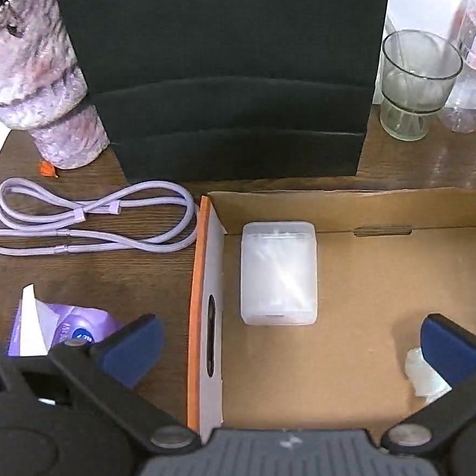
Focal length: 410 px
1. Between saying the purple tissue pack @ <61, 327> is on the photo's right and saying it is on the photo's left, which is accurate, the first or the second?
the second
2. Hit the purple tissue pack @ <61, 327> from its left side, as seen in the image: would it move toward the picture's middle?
yes
